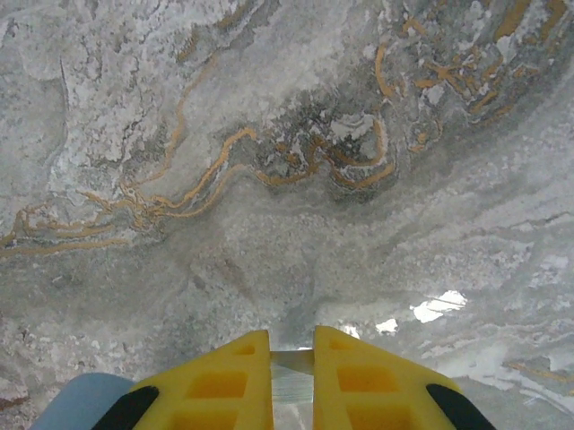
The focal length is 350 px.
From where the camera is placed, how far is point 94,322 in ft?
0.388

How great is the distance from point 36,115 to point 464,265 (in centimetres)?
13.5

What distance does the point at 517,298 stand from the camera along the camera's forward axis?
103mm

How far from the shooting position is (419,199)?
9.9 cm

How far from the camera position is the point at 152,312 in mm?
115

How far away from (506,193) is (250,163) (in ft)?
0.237

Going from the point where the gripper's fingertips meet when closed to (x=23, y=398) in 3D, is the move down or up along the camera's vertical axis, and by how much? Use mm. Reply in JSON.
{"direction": "down", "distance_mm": 32}

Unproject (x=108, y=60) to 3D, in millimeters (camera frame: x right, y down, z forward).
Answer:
(-51, -44, 99)

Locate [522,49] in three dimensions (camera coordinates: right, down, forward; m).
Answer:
(0.060, -0.042, 0.088)

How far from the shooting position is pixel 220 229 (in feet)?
0.350

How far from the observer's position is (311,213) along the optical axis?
10.3 cm

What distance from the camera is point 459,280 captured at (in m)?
0.103

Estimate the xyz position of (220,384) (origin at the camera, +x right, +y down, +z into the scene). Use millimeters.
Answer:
(-14, 35, 72)

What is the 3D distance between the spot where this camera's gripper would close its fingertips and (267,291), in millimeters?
21

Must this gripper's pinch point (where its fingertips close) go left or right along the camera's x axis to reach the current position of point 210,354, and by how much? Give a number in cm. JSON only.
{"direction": "left", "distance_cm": 1.8}

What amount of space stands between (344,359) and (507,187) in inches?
2.59

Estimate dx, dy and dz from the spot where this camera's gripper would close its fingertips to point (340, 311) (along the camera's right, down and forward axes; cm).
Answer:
(1.5, -0.6, 1.6)

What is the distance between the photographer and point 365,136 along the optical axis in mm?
97

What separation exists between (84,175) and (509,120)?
0.123m

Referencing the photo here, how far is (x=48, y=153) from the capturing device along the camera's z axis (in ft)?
0.349

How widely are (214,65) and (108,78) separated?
3.2cm

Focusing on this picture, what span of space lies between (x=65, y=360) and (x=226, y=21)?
0.125 m
